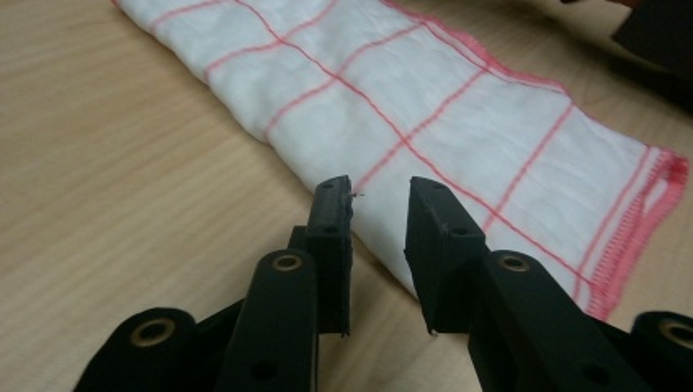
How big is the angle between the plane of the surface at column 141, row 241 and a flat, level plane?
Approx. 0 deg.
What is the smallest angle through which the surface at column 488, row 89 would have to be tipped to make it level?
Approx. 3 deg.
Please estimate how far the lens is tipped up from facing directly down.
Approx. 34 deg.
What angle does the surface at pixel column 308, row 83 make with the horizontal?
Approx. 20 deg.
